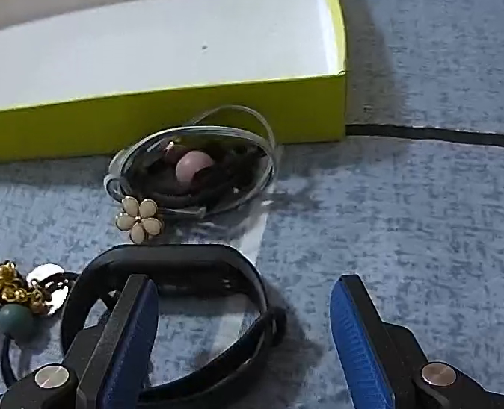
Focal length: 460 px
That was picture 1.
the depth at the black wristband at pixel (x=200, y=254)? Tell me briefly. Close to 13.7 cm.
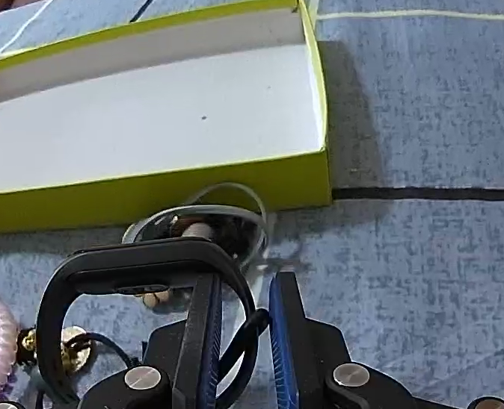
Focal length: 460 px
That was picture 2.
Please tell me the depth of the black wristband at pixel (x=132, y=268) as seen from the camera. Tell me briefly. Maybe 12.3 cm.
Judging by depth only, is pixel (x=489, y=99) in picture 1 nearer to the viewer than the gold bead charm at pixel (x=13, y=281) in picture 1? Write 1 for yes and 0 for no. 0
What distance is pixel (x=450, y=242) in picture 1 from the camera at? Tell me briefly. 14.4 cm, roughly.
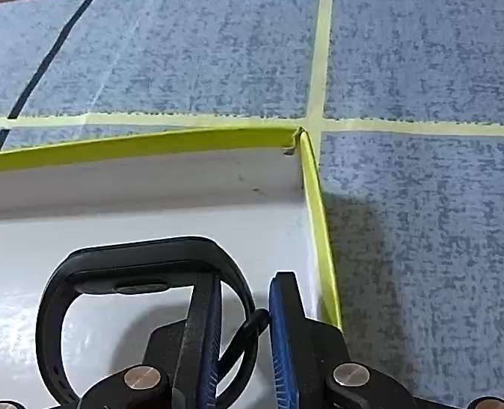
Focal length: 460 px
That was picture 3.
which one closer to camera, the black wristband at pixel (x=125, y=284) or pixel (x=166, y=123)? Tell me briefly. The black wristband at pixel (x=125, y=284) is nearer the lens.
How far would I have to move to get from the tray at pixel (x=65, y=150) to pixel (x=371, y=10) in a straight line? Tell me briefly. 16.9 cm or so.
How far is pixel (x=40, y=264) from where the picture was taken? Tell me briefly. It's 16.2 cm away.
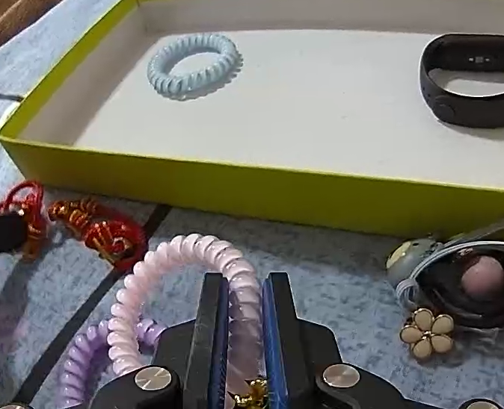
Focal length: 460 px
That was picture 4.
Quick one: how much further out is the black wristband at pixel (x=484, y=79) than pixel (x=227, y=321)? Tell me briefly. Around 9.3 cm deeper.
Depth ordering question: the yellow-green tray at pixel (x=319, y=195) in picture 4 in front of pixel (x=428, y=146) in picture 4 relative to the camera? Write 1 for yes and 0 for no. 1
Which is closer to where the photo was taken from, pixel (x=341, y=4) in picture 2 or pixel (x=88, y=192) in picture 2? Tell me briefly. The closer one is pixel (x=88, y=192) in picture 2.
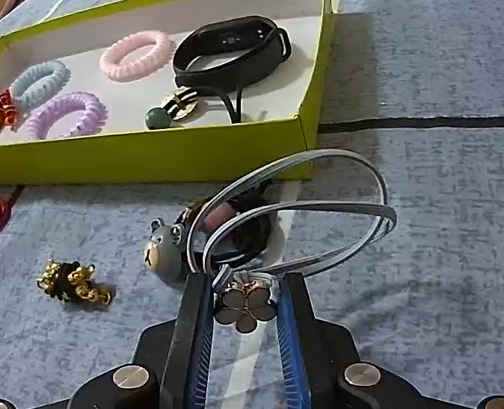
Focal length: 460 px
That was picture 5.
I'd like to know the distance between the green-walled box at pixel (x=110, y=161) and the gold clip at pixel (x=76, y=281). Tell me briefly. Straight line: 5.9 cm.
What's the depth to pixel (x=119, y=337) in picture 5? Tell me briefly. 16.2 cm or so.
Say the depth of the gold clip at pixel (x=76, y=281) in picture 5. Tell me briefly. 17.1 cm.
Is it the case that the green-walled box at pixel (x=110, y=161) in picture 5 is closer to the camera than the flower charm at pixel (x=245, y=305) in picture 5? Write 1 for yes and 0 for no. 0
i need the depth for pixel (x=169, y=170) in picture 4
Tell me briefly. I'd estimate 16.9 cm.
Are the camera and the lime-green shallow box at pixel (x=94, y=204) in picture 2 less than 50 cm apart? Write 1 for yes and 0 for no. 1
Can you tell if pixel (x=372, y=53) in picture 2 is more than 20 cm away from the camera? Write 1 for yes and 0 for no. 1
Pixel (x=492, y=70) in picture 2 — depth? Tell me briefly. 23.6 cm from the camera.
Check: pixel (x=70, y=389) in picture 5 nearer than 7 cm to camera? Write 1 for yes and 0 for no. 0
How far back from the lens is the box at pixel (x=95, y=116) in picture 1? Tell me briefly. I'd say 16.7 cm.
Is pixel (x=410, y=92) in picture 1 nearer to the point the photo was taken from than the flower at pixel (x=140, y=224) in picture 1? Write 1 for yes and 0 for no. 0
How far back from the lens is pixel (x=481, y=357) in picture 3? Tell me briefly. Looks like 12.6 cm.
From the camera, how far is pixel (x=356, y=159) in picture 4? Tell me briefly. That's 18.6 cm.
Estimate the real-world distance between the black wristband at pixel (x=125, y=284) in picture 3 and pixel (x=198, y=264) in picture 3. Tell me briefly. My estimate is 2.2 cm.
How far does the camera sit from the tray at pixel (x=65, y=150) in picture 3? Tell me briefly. About 15.5 cm.
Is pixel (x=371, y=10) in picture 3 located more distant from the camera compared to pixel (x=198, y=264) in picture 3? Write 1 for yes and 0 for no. 1
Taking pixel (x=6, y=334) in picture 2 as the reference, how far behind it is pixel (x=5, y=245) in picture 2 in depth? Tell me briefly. Estimated 5.4 cm.
